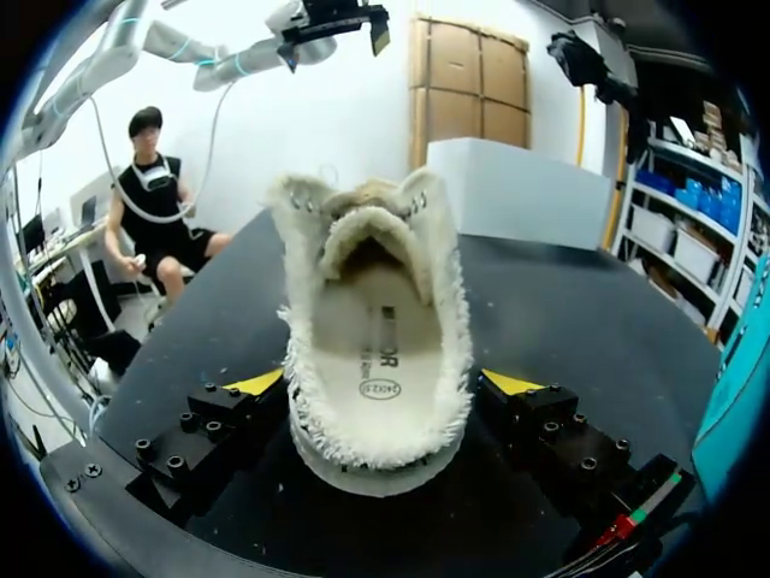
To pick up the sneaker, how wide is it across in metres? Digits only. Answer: 0.067
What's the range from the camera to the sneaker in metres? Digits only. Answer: 0.111
